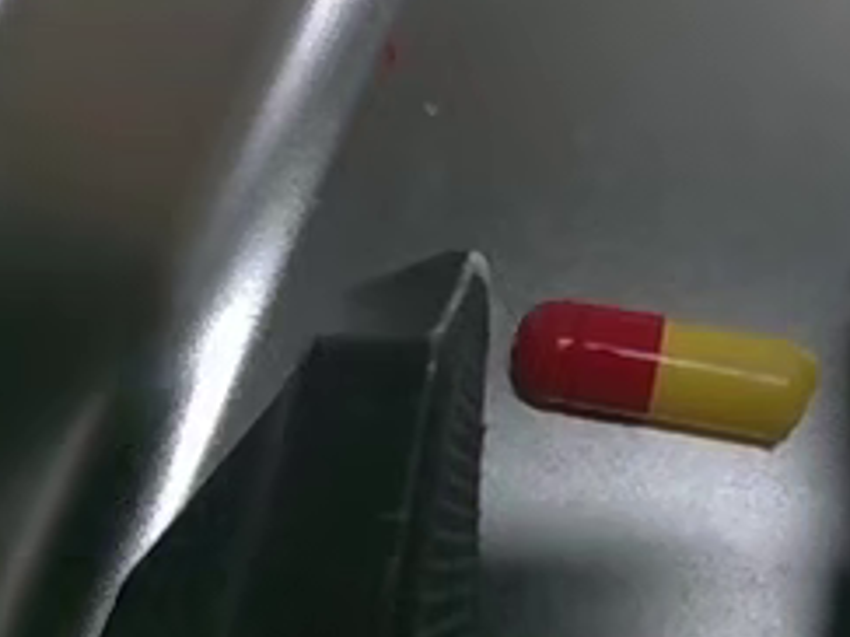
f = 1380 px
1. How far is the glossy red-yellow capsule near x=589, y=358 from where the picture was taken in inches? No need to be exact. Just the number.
4
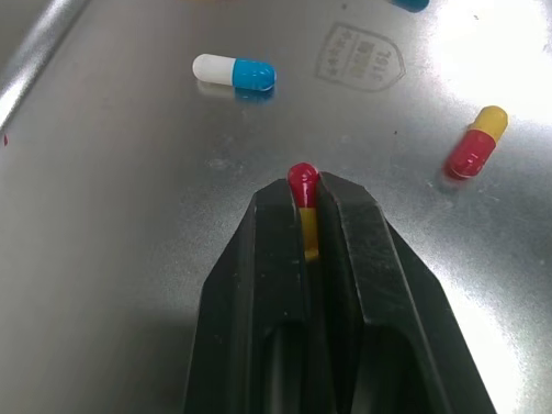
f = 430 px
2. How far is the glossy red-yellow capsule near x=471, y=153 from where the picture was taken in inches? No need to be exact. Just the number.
4
